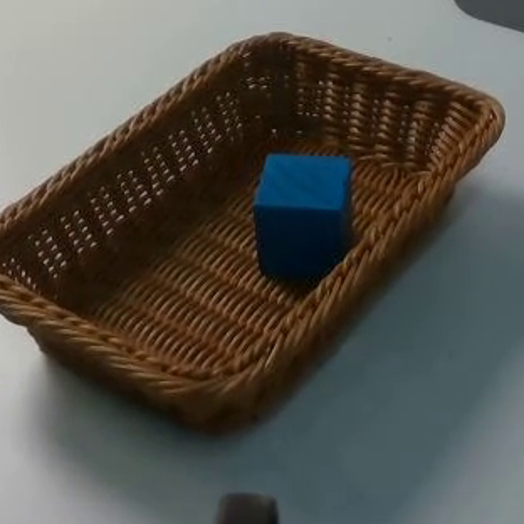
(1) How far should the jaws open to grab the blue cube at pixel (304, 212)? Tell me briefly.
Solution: roughly 55 millimeters
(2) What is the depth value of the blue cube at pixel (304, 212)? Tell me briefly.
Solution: Approximately 566 millimeters.
